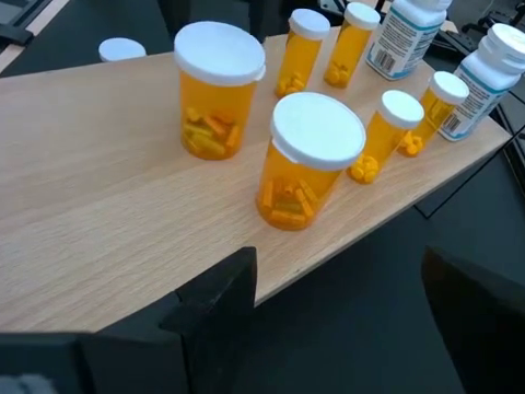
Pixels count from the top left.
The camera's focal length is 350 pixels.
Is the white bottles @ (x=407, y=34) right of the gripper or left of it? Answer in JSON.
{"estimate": "right"}

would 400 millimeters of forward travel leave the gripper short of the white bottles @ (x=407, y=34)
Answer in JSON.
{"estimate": false}

